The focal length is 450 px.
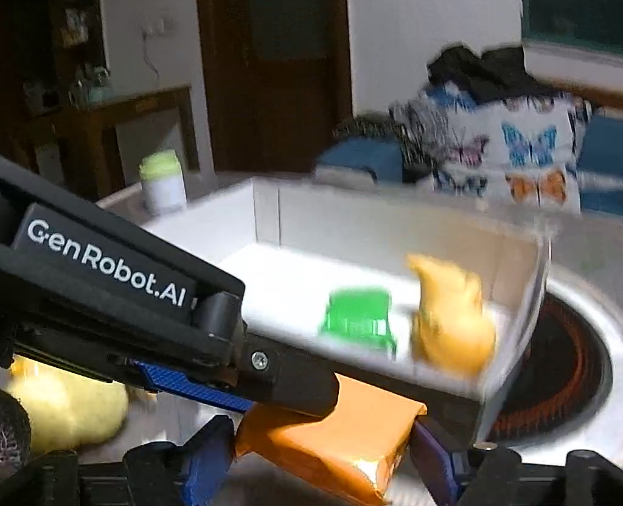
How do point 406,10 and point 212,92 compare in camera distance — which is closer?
point 406,10

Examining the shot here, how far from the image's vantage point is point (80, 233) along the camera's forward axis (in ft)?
0.23

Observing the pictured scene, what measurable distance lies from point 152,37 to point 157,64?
7.14 inches

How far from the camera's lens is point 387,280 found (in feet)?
1.25

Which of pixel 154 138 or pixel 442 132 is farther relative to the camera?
pixel 154 138

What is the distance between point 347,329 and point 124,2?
9.428ft

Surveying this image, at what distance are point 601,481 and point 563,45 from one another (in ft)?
8.33

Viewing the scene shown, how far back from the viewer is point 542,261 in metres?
0.27

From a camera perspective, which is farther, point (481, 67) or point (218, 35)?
point (218, 35)

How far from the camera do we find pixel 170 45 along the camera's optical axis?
2332mm

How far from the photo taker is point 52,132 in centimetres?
199.6

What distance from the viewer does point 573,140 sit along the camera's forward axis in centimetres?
140.7

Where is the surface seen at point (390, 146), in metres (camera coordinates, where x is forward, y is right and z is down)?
(1.475, 0.259, -0.359)

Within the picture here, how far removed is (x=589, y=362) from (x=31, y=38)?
4189 mm

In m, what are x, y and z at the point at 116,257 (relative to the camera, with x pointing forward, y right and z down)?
(0.076, -0.035, 0.000)

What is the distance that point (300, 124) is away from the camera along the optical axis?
7.831 ft

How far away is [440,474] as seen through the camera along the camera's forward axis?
9.6 cm

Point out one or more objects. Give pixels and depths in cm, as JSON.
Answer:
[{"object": "orange packet", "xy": [328, 442], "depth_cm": 12.3}]
